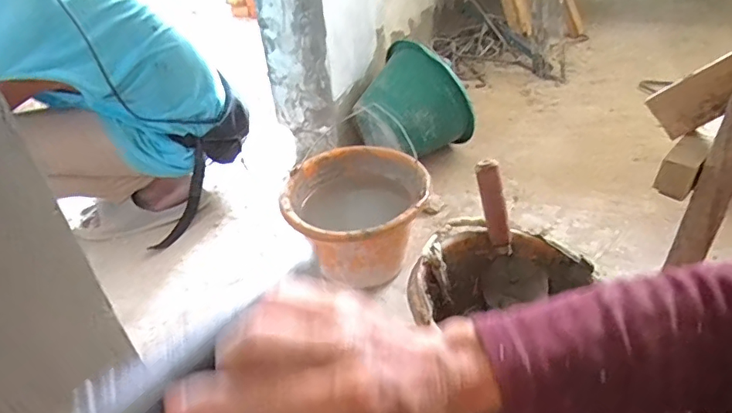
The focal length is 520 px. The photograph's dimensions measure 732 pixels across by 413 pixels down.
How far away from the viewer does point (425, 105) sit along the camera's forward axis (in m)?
1.08

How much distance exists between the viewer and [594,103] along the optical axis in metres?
1.38

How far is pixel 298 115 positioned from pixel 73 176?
447 millimetres

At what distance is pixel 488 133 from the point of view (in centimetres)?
126.9

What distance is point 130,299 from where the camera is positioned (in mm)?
904

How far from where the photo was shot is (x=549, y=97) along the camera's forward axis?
1400 millimetres

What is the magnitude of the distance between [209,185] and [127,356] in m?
0.92

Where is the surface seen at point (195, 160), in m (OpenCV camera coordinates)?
(-0.332, -0.090, 1.022)

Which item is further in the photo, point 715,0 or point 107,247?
point 715,0

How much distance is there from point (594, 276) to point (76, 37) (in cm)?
80.3

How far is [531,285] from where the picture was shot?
76.9 centimetres

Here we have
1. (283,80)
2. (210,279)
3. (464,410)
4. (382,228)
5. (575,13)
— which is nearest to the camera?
(464,410)

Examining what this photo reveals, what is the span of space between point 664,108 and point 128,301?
2.816ft

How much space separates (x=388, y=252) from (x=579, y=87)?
89.5cm

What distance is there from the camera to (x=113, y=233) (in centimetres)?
104.0

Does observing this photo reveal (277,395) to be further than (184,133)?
No

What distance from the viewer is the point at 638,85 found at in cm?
144.2

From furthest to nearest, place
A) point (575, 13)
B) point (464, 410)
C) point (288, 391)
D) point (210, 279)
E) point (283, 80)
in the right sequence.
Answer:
point (575, 13) → point (283, 80) → point (210, 279) → point (464, 410) → point (288, 391)

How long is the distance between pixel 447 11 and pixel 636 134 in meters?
0.80

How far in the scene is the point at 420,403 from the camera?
0.27 m

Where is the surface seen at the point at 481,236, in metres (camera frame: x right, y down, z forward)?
(0.164, 0.042, 0.742)

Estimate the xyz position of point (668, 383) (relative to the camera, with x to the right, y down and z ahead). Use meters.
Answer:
(0.178, 0.104, 0.309)

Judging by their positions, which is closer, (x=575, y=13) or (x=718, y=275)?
(x=718, y=275)
